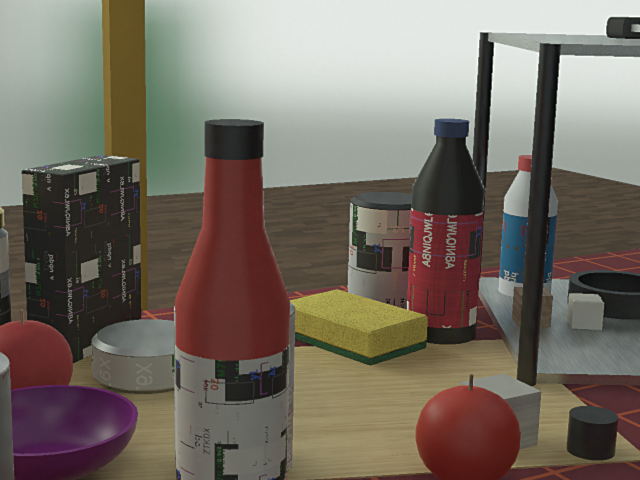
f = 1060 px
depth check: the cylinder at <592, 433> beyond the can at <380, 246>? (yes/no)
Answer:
No
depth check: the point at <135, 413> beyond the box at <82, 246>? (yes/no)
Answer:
No
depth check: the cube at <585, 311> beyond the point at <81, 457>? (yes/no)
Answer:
Yes
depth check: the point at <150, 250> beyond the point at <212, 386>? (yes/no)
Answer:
Yes
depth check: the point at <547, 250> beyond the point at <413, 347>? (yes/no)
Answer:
Yes
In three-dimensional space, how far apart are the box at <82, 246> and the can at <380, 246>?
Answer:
28.3 centimetres
